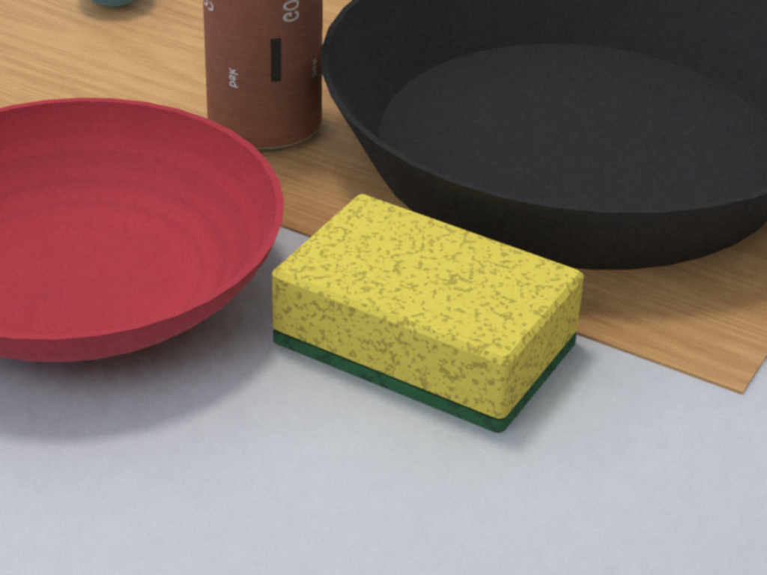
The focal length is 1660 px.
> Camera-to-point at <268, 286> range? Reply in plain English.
From the viewpoint of this photo, the point at <268, 286> is 0.680 meters away.
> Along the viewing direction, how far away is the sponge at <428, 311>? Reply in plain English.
The camera sees the sponge at <428, 311> at a depth of 0.612 meters.
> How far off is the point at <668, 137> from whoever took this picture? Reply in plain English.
The point at <668, 137> is at a depth of 0.773 meters.
